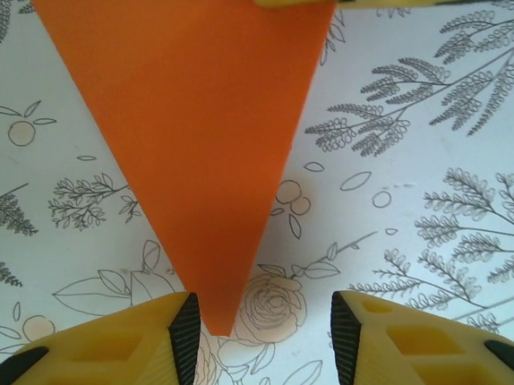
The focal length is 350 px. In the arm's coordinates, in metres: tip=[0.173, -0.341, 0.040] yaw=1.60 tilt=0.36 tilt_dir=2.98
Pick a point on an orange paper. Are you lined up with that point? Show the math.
Orange paper: at (193, 75)
Spot straight below the gripper: (259, 271)
Offset right in the picture: about -0.019 m
Offset up in the picture: about 0.064 m
Picture right, in the arm's axes = (cos(yaw), sin(yaw)) = (cos(1.60), sin(1.60)) = (-0.029, 1.000)
Picture up, in the arm's axes = (-sin(yaw), cos(yaw)) = (-1.000, -0.029)
Move = offset right * picture right + offset up * picture up = -0.019 * (-0.029, 1.000) + 0.064 * (-1.000, -0.029) = (-0.063, -0.021) m
New position = tip + move = (0.173, -0.341) + (-0.063, -0.021) = (0.110, -0.362) m
Length of the move = sqrt((-0.063)^2 + (-0.021)^2) = 0.066 m
Lined up (within 0.02 m)? 0.066 >= 0.02, so no
